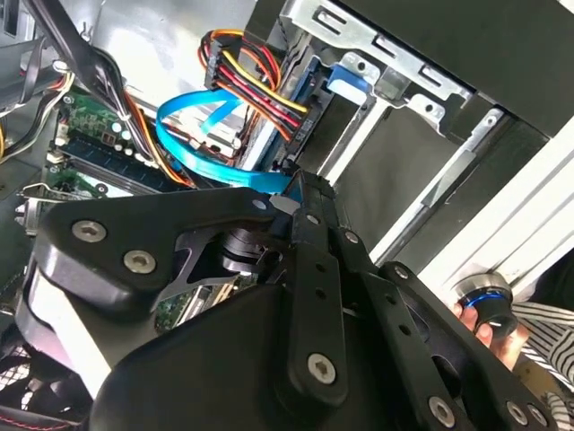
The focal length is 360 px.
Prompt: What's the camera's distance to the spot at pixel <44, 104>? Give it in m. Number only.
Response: 0.289

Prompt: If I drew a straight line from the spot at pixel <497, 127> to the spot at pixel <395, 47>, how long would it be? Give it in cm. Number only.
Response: 5.7

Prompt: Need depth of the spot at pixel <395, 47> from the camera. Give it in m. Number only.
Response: 0.131

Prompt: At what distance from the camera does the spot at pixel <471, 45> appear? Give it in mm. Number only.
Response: 127

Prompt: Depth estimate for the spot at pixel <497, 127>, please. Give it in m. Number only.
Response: 0.149

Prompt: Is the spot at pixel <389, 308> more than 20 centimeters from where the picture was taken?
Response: no

